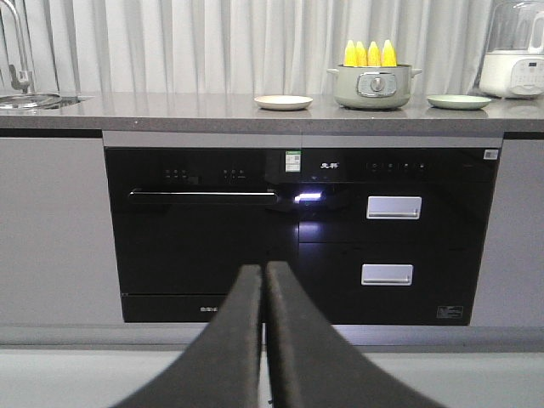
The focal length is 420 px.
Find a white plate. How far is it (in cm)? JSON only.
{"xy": [276, 104], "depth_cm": 131.4}
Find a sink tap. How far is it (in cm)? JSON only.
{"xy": [21, 81], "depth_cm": 162.8}
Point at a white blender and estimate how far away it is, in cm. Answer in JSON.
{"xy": [512, 68], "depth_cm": 155.4}
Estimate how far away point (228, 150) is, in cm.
124.5
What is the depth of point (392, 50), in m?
1.411
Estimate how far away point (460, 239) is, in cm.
133.5
